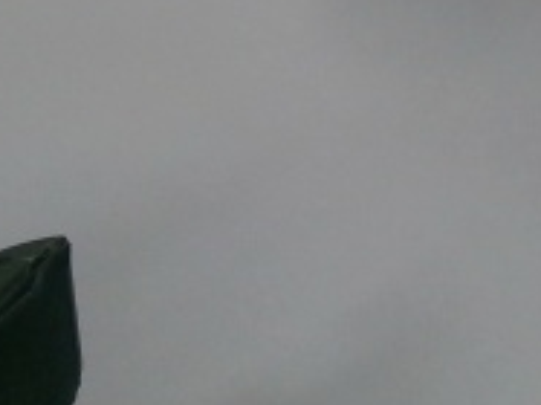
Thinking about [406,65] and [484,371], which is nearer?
[484,371]

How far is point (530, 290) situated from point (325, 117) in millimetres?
86

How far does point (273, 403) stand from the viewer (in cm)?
14.0

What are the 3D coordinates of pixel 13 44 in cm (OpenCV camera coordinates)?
(-9.0, -5.5, 22.4)

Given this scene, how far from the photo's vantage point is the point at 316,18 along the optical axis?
0.827 feet

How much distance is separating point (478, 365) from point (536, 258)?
1.68 inches

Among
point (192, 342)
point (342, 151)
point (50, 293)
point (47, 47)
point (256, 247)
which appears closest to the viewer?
point (50, 293)

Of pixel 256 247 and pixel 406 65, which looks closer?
pixel 256 247

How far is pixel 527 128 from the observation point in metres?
0.215

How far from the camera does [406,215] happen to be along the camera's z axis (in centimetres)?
18.3

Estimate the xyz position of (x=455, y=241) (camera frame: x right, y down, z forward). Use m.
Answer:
(0.053, 0.011, 0.178)

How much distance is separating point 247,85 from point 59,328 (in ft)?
0.481

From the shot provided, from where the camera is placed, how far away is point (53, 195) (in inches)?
7.01

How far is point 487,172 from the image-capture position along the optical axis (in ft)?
0.651

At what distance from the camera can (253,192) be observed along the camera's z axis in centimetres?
18.5

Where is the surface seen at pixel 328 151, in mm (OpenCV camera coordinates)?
(18, -16, 199)

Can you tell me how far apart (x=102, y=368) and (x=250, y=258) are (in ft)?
0.155

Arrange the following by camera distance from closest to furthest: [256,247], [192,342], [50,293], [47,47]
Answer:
1. [50,293]
2. [192,342]
3. [256,247]
4. [47,47]

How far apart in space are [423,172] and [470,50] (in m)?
0.076

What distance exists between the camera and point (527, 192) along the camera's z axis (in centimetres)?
19.4

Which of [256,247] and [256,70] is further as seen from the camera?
[256,70]

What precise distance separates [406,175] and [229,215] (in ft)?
0.190

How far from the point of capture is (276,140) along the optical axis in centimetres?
20.1
